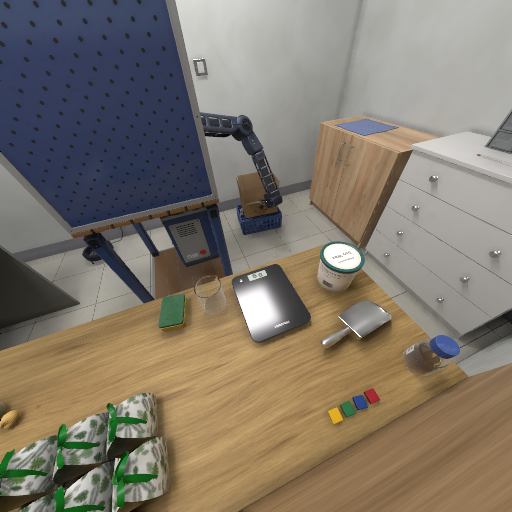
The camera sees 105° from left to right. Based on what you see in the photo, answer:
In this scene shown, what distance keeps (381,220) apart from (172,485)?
162.3cm

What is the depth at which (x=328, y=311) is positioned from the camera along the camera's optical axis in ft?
1.805

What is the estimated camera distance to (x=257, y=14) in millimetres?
1332

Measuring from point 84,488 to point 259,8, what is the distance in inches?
89.66

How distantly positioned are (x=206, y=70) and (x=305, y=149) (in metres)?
1.147

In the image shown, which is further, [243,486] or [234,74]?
[234,74]

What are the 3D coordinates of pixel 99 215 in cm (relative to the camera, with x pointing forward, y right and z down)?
(71.3, -56.8, -14.7)

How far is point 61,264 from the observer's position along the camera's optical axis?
181.4cm

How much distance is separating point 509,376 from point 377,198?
1316mm

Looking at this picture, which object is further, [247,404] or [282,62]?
[282,62]

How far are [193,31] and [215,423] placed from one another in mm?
2037

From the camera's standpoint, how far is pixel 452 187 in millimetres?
964

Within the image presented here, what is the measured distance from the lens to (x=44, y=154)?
0.555 metres

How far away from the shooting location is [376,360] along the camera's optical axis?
1.509ft

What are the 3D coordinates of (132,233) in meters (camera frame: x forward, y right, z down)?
(2.048, -1.288, -0.235)

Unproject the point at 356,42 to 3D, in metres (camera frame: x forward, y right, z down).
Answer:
(1.610, 0.824, -1.751)

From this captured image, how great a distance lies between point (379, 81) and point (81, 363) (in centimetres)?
239.0

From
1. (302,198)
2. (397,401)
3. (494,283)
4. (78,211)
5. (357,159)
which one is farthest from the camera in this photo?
(302,198)

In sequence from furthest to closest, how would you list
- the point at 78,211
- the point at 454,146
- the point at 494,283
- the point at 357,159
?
the point at 357,159, the point at 454,146, the point at 494,283, the point at 78,211

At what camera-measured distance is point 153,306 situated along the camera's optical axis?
0.594 m

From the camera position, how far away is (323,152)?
1.741 metres

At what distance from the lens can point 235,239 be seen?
6.268ft

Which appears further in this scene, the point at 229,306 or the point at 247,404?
the point at 229,306
